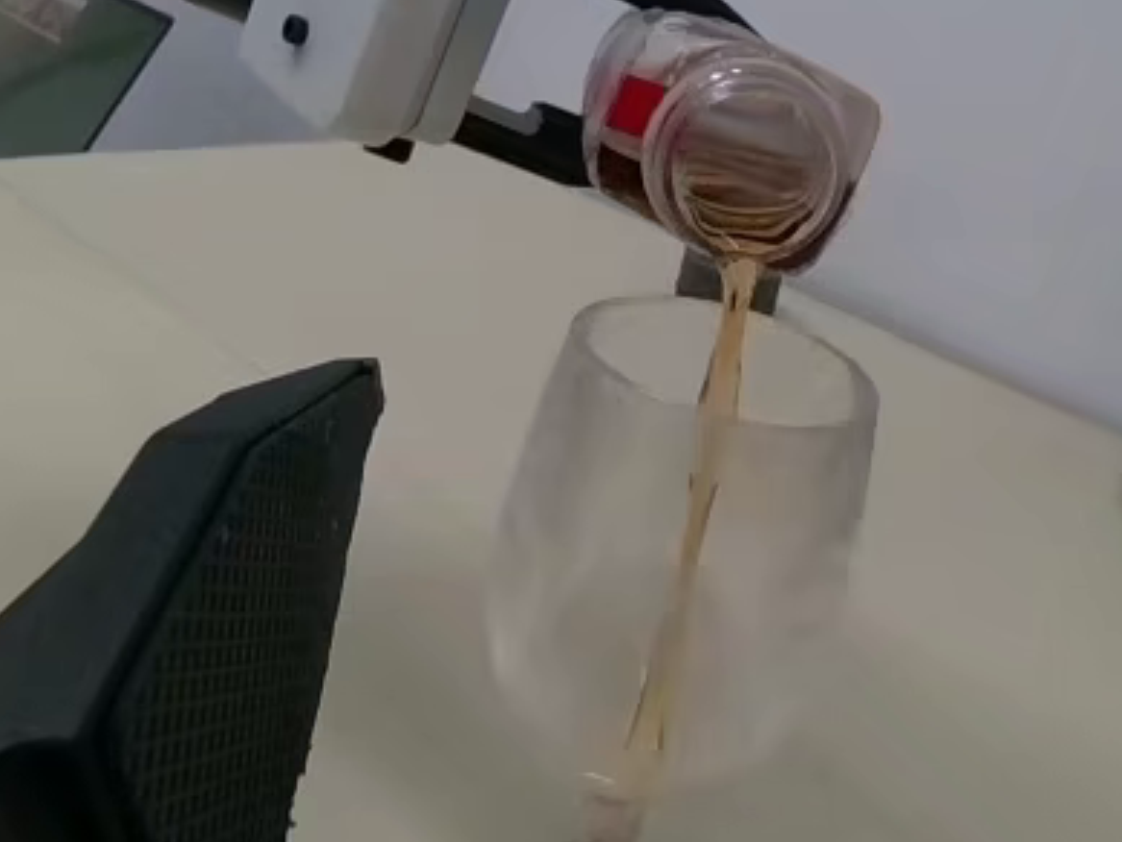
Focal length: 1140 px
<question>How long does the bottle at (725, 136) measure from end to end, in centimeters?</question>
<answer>5.9 cm</answer>
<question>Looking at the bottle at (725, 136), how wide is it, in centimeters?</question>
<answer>3.9 cm</answer>
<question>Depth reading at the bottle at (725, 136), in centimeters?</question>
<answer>20.8 cm</answer>
